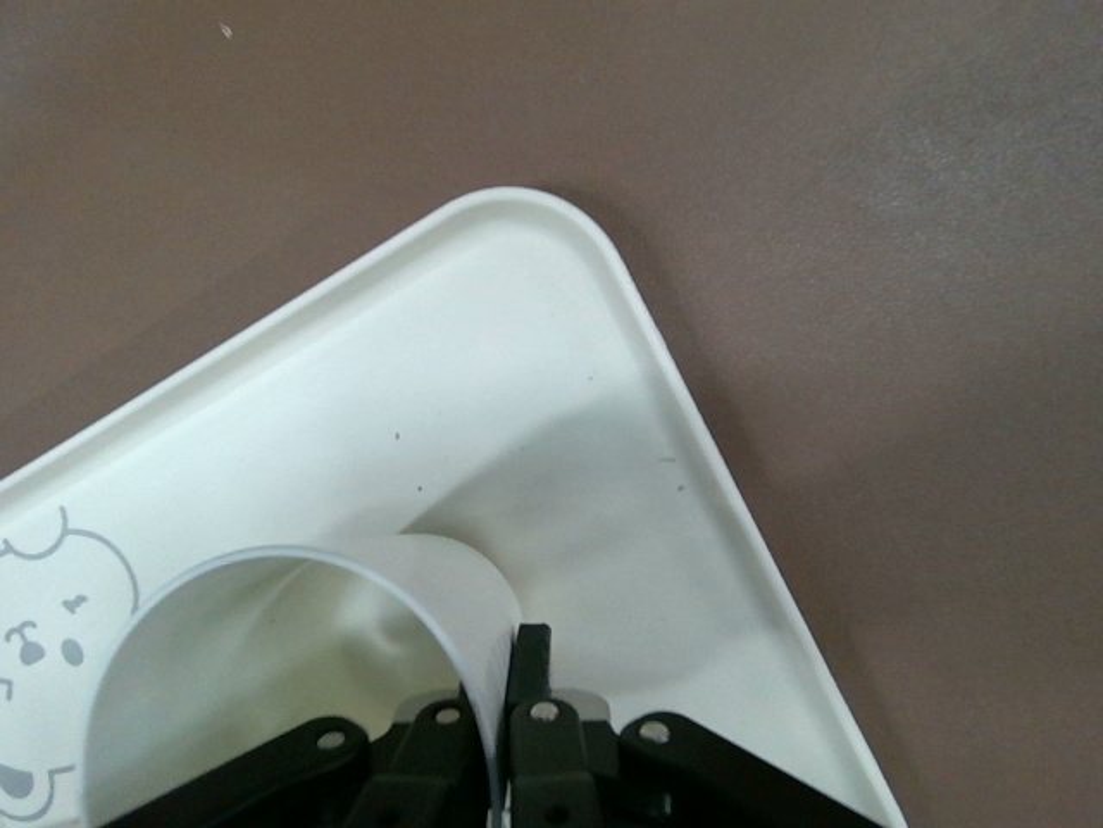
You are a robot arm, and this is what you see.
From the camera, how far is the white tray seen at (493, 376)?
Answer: I'd say 185 mm.
